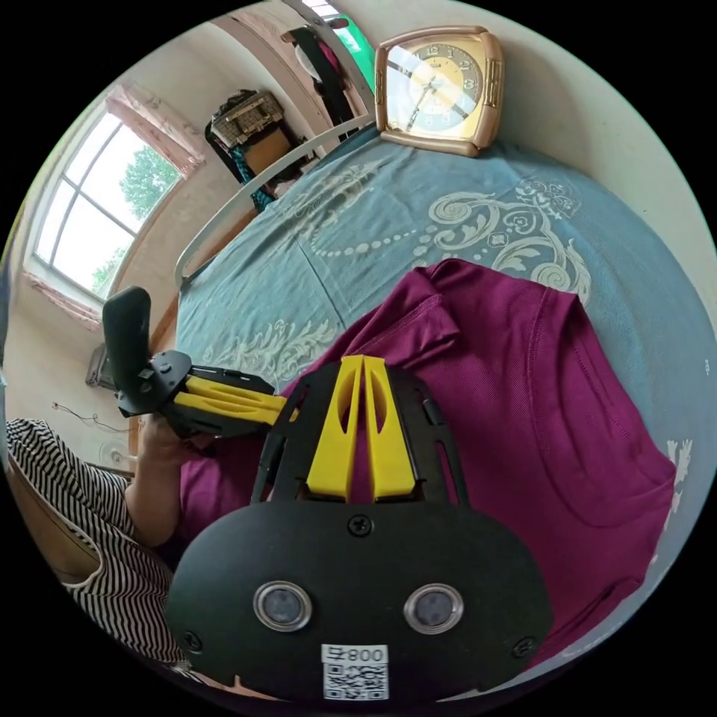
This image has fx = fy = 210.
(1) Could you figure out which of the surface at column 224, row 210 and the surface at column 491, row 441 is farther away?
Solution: the surface at column 224, row 210
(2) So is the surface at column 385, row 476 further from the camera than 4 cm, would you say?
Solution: yes
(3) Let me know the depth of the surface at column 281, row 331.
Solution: 31.0 cm
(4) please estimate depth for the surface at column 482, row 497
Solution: 14.9 cm
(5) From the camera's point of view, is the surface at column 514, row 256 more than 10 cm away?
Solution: yes
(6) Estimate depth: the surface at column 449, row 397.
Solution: 19.0 cm
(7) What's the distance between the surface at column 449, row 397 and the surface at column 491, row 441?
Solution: 5.9 cm
